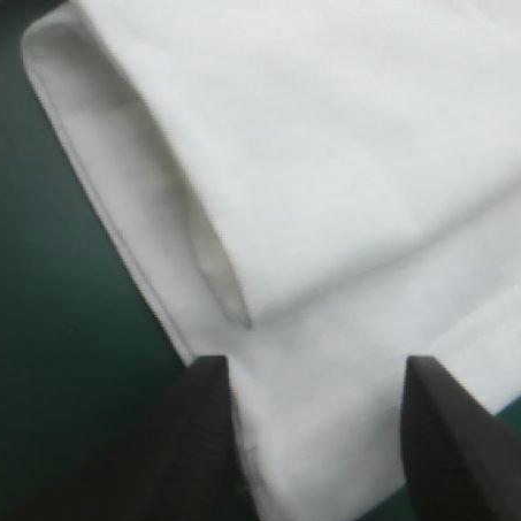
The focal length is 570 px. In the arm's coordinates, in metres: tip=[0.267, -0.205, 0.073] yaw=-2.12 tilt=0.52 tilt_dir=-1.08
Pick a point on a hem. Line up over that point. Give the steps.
Hem: pixel (320, 461)
Spot straight below the gripper: (313, 391)
Offset right in the picture ≈ 0.001 m
Offset up in the picture ≈ -0.016 m
Picture right, in the arm's axes = (cos(yaw), sin(yaw)) = (cos(-2.12), sin(-2.12)) = (-0.522, -0.853)
Picture up, in the arm's axes = (-sin(yaw), cos(yaw)) = (0.853, -0.522)
Move = offset right · picture right + offset up · picture up = 0.001 · (-0.522, -0.853) + (-0.016) · (0.853, -0.522) = (-0.014, 0.007) m
Target = tip + move = (0.267, -0.205) + (-0.014, 0.007) = (0.253, -0.198) m
Distance to move = √((-0.014)² + 0.007²) = 0.016 m
Lined up to begin with (within 0.02 m)? 0.016 < 0.02, so yes
